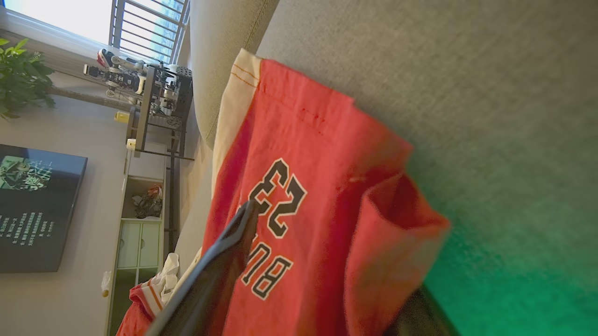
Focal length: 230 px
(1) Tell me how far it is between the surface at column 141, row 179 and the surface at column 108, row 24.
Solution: Roughly 196.8cm in a straight line.
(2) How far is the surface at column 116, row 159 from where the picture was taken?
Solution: 237.1cm from the camera.
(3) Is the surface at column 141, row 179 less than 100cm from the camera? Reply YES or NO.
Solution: NO.
